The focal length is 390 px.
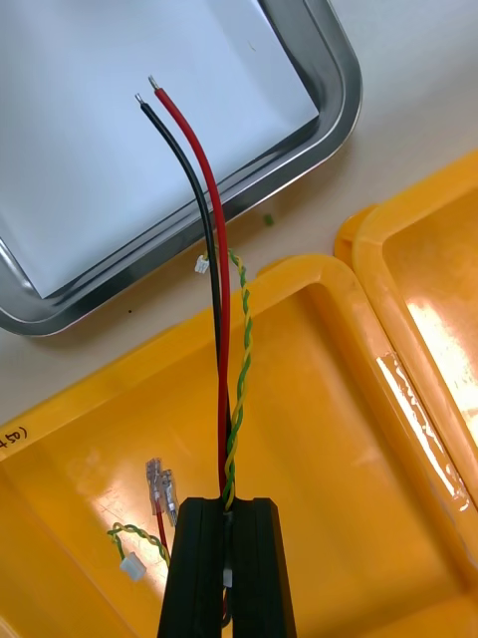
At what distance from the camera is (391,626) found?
1.078ft

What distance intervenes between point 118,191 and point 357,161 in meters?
0.150

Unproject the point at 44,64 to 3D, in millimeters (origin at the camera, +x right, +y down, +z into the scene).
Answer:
(-110, -151, 230)

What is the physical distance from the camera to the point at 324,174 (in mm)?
245

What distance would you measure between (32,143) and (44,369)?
15.1 centimetres

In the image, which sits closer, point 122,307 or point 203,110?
point 203,110

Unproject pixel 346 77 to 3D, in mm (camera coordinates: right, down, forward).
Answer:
(60, -126, 203)

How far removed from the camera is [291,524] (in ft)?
1.002

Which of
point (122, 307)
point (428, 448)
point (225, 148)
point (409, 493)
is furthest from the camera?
point (409, 493)

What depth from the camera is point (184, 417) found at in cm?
28.4

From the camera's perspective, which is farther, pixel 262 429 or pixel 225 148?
pixel 262 429

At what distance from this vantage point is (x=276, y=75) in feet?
0.751

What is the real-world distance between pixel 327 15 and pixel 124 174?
140 millimetres

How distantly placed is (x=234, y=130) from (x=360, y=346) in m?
0.148

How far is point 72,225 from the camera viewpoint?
0.253 m

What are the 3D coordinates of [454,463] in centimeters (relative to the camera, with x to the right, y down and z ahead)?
(12.6, 8.1, 21.8)

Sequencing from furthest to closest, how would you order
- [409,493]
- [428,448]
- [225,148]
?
[409,493] > [225,148] > [428,448]

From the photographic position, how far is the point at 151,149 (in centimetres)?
24.0

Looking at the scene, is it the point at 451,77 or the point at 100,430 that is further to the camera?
the point at 100,430

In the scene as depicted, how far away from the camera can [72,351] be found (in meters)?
0.277

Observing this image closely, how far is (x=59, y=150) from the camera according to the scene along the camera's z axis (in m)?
0.241

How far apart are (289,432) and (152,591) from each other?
0.600 feet

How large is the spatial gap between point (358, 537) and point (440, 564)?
75 mm
